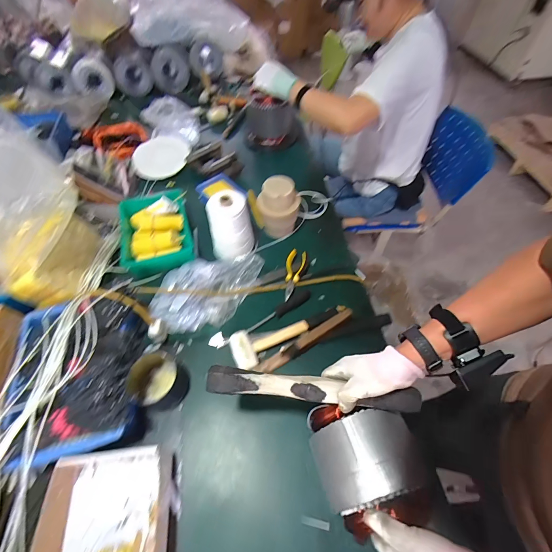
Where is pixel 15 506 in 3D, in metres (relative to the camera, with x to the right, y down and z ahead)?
(-0.444, 0.393, 0.506)

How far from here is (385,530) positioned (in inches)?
13.62

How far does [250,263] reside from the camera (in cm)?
74.2

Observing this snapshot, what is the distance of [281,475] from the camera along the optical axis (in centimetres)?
53.7

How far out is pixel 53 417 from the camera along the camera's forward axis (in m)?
0.504

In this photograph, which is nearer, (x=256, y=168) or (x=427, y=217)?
(x=256, y=168)

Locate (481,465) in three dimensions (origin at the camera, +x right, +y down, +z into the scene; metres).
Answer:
(0.419, 0.388, 0.607)

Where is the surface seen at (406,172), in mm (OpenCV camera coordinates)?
(518, -411, 1176)

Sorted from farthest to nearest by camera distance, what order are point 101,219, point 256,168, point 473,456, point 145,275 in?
point 256,168, point 101,219, point 145,275, point 473,456

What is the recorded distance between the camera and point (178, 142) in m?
1.109

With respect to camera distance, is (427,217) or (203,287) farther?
(427,217)

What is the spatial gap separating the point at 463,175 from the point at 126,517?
5.129 feet

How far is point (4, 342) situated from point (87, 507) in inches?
13.75

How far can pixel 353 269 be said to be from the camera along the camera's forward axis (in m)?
0.806

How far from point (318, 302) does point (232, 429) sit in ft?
1.105

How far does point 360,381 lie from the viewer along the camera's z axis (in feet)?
1.386

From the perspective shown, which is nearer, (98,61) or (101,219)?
(101,219)

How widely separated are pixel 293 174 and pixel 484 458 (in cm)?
109.2

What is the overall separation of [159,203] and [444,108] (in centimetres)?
129.4

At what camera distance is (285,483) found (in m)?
0.531

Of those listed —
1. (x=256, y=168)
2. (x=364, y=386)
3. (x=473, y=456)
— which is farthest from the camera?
(x=256, y=168)

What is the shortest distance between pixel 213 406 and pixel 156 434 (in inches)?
4.65

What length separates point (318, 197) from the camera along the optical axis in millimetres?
985
